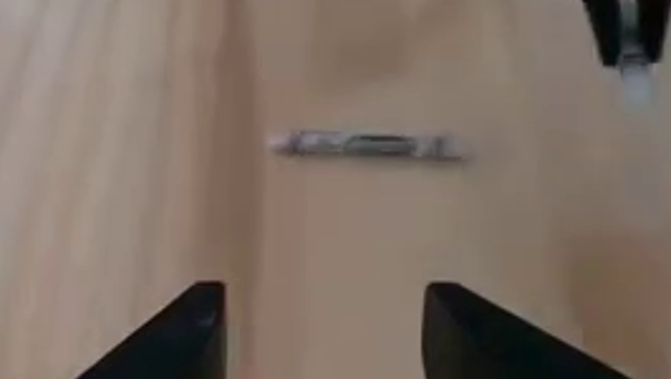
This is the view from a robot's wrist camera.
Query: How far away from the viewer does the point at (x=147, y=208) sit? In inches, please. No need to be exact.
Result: 14in
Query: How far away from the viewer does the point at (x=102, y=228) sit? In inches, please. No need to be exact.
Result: 14in
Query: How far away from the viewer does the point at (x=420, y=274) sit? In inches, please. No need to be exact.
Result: 12in
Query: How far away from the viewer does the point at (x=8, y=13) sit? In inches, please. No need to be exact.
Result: 19in
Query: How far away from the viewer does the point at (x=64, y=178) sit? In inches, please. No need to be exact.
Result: 15in
